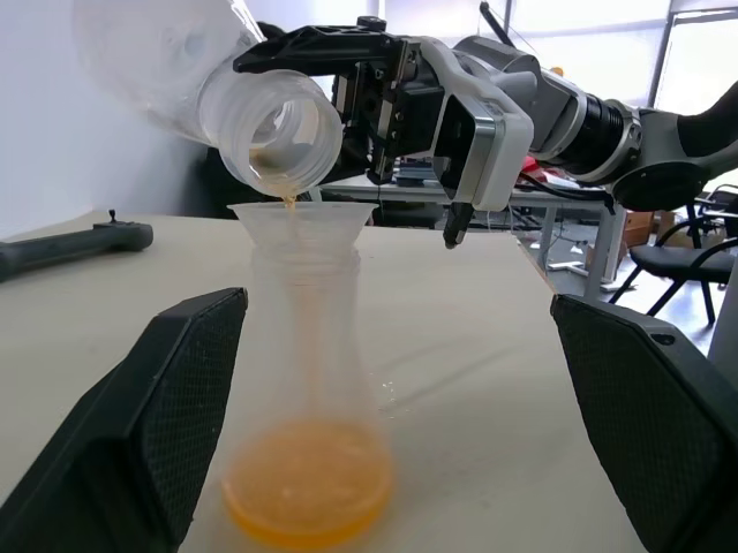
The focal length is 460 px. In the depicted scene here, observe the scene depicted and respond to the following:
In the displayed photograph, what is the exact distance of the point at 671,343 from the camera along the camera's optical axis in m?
0.07

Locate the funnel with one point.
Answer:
(300,220)

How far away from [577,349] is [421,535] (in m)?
0.15

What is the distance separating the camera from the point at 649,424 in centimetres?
6.9

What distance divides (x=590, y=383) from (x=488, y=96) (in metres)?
0.15

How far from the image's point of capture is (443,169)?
21.9 cm

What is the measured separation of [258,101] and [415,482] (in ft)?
0.66

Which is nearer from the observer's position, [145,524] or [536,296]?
[145,524]

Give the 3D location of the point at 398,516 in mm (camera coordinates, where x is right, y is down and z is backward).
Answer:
(14, 113, -214)

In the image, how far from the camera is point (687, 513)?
0.06m

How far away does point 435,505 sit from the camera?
0.727 feet

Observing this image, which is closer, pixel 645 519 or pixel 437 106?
pixel 645 519

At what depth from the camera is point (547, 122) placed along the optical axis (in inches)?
12.18

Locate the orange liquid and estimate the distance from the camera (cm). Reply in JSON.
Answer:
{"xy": [307, 497], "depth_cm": 22.1}

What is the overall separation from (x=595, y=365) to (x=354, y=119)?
18.6cm

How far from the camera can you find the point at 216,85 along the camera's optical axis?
0.686 ft

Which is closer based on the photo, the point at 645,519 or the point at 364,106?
the point at 645,519

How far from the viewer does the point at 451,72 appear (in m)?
0.21

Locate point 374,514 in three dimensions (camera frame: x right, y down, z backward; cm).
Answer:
(0.2, 11.3, -21.5)
